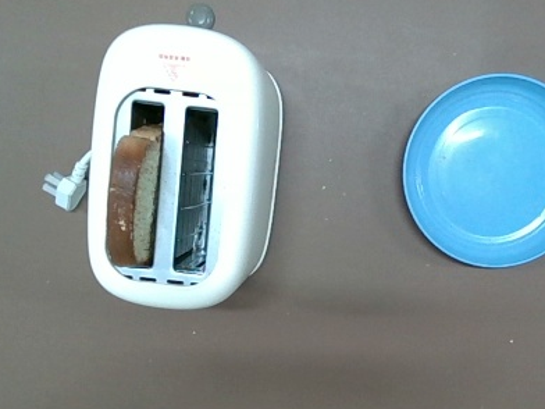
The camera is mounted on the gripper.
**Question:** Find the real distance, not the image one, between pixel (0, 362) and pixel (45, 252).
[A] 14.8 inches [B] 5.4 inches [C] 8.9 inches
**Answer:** [B] 5.4 inches

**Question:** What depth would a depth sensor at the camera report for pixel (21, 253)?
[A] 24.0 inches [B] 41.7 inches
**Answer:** [A] 24.0 inches

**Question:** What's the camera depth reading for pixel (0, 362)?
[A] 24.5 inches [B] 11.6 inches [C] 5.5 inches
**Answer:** [A] 24.5 inches

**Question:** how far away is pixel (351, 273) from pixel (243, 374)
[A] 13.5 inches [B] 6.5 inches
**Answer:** [B] 6.5 inches

